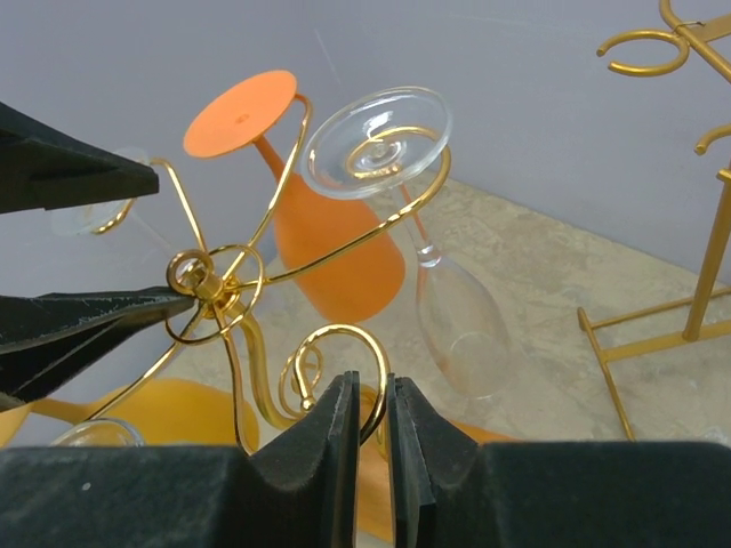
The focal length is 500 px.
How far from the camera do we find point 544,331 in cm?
50.7

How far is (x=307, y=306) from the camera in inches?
25.68

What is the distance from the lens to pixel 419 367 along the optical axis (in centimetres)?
53.9

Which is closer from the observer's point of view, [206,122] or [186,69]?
[206,122]

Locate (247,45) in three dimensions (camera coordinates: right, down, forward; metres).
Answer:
(-0.144, -0.279, 0.610)

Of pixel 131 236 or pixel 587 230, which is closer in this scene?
pixel 587 230

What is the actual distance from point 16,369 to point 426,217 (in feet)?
1.75

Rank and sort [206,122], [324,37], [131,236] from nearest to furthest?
[206,122] → [131,236] → [324,37]

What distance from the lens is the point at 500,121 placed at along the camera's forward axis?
0.54 metres

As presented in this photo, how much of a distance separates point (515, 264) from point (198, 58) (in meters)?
0.44

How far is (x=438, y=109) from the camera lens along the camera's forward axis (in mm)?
215

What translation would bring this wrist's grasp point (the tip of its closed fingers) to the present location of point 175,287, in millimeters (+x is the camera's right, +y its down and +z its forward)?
(-87, -32, 76)

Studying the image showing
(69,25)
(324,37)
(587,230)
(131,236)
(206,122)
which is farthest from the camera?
(324,37)

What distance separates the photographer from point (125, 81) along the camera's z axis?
539mm

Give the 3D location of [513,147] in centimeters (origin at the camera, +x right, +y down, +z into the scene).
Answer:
(16.7, -14.2, 55.4)

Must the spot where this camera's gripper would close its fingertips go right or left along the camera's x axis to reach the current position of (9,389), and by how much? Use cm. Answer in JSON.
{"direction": "left", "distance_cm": 13.5}

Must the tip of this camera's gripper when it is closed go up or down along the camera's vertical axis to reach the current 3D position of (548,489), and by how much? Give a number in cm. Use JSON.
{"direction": "up", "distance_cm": 2.2}

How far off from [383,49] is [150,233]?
364 millimetres

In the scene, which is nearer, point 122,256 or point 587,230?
point 587,230

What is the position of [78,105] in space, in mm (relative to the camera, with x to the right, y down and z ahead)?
(-297, -174, 520)

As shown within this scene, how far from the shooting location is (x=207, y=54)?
1.913ft

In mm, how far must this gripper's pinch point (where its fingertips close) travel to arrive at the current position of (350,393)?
26

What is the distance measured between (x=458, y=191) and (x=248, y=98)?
0.42 m

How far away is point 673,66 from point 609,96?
0.821 ft

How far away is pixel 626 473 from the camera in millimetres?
31

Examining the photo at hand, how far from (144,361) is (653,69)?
0.68 m

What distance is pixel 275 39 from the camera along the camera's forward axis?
631 mm
